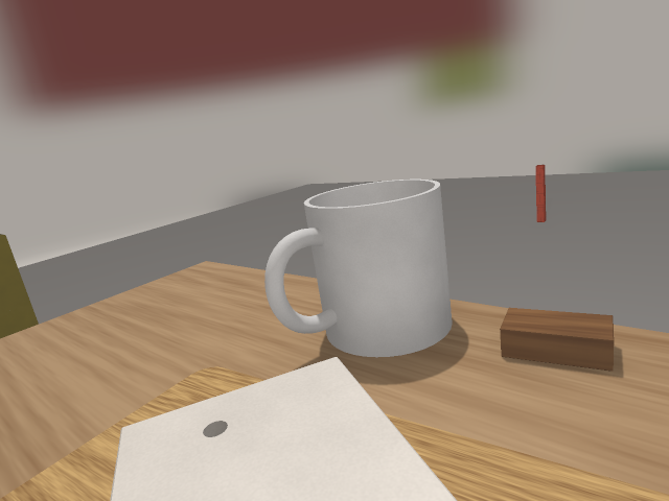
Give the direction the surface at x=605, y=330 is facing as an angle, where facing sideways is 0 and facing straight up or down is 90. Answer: 90°
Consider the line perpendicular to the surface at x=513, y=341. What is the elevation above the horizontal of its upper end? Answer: 0°
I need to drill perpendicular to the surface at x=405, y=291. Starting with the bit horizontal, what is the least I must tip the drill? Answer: 0°
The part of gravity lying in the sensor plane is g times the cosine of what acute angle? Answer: 16°
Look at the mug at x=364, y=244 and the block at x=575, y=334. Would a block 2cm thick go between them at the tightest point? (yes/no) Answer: yes
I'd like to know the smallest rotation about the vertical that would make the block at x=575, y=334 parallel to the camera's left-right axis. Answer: 30°
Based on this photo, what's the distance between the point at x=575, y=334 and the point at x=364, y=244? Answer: 11cm
